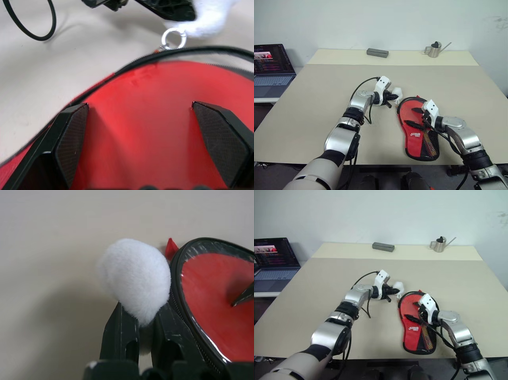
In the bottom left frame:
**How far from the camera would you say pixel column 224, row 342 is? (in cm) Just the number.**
11.3

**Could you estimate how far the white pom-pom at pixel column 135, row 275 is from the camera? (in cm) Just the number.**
6.7

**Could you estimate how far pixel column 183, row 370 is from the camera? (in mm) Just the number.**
53

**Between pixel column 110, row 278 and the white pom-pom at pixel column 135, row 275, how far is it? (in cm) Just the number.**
1.4

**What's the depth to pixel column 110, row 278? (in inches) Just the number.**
3.0

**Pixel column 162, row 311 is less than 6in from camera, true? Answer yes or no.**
yes

